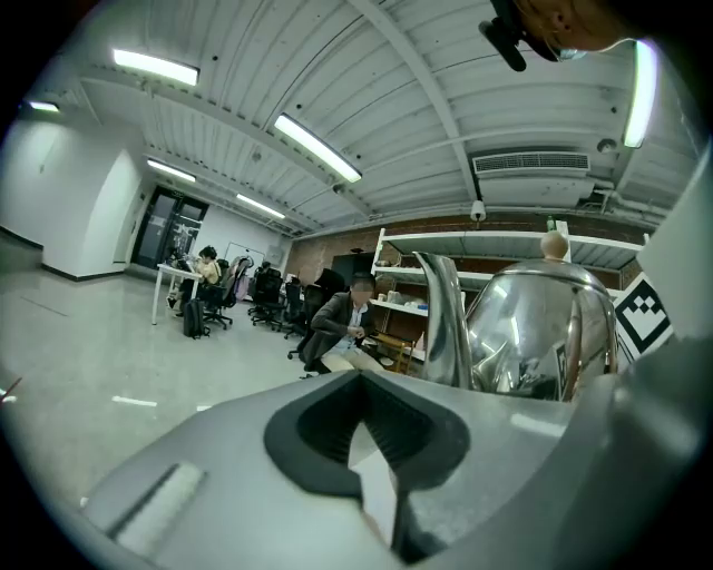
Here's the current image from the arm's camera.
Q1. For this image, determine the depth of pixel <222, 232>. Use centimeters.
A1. Approx. 390.3 cm

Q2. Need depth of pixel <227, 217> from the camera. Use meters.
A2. Approx. 3.950 m

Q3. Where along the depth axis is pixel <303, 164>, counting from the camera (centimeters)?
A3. Approx. 217.6 cm

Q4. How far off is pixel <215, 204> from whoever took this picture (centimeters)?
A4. Approx. 360.0 cm

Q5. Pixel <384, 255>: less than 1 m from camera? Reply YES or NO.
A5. NO

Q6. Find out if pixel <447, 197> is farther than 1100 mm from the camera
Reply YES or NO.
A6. YES

